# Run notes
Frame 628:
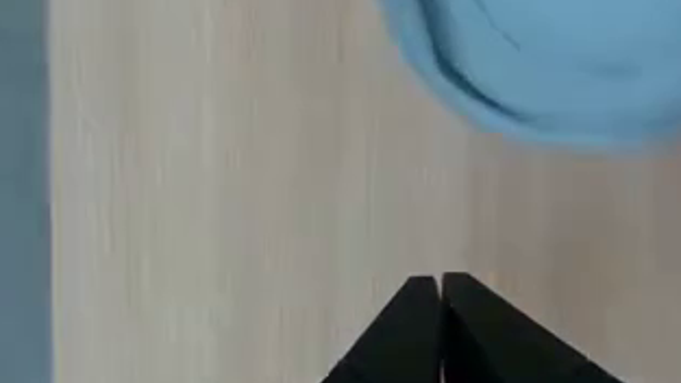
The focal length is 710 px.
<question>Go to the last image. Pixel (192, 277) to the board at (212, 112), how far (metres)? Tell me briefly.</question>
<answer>approx 0.039 m</answer>
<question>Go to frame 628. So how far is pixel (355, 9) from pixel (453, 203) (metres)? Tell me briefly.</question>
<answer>Around 0.045 m, point to point.</answer>
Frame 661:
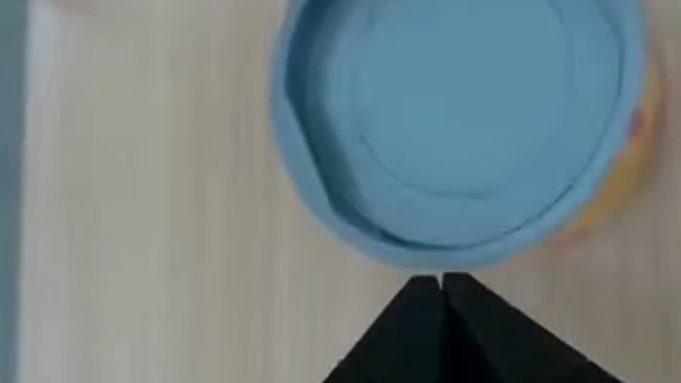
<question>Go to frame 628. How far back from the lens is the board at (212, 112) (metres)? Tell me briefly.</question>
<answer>It's roughly 0.163 m from the lens.</answer>
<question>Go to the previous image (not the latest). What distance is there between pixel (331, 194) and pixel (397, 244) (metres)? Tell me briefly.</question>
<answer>They're about 0.018 m apart.</answer>
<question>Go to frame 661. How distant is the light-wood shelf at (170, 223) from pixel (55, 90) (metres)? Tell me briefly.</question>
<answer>The distance is about 0.060 m.</answer>
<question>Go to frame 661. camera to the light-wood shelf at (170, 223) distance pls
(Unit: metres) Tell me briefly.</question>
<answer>Depth: 0.181 m.</answer>
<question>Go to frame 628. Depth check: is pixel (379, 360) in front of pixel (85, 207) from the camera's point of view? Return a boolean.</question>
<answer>true</answer>
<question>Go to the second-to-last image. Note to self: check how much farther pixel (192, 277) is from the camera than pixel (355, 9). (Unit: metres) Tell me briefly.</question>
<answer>by 0.023 m</answer>
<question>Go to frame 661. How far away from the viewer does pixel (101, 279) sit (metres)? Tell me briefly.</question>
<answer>Estimated at 0.191 m.</answer>
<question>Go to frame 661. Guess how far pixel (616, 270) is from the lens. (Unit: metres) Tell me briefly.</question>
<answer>About 0.127 m.</answer>
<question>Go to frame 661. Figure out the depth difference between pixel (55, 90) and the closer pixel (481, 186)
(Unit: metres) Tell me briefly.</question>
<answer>It's 0.098 m deeper.</answer>
